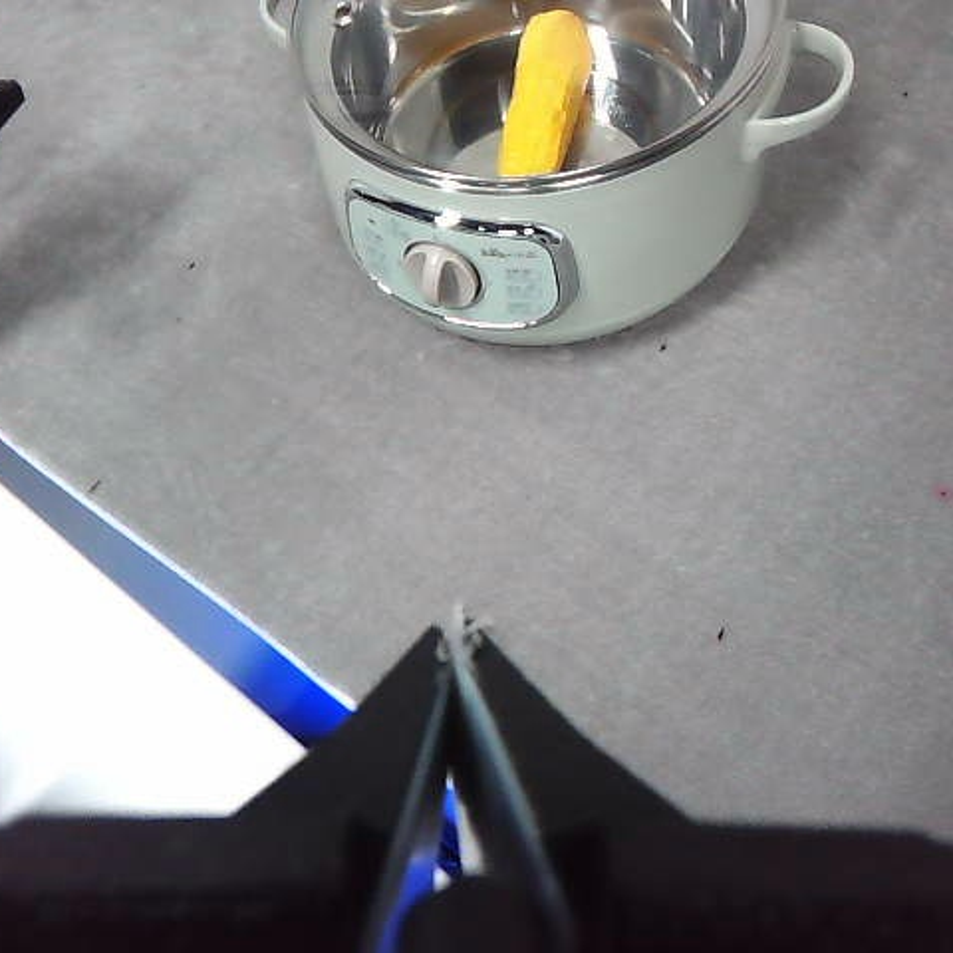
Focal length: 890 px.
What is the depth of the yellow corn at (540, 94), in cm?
48.5
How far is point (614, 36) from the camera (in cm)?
51.2
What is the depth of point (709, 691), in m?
0.415
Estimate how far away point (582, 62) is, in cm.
49.8
